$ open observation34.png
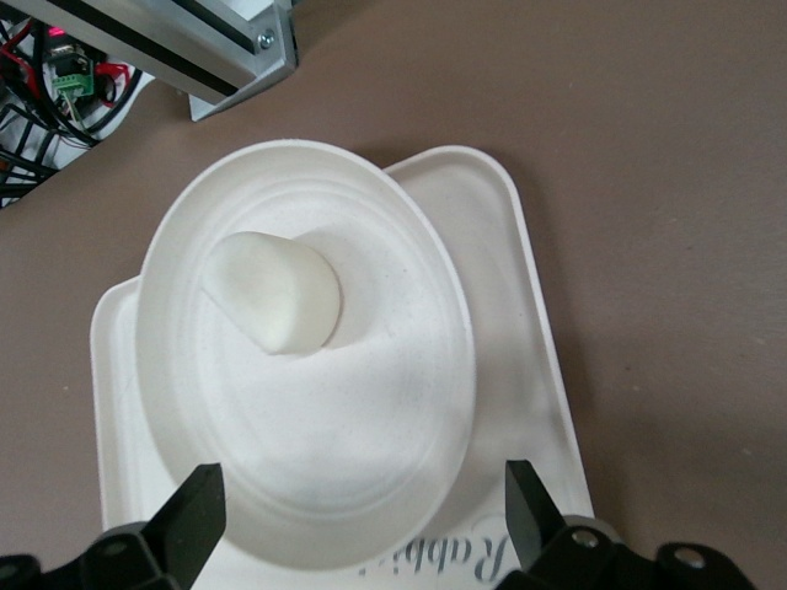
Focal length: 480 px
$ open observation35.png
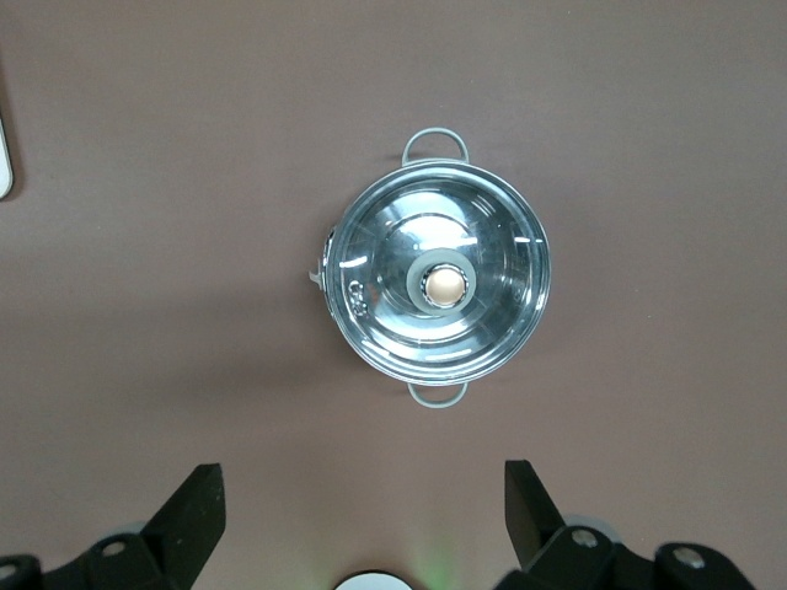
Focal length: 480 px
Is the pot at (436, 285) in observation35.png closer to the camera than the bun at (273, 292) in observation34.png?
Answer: no
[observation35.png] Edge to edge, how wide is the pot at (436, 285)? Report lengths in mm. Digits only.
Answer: 237
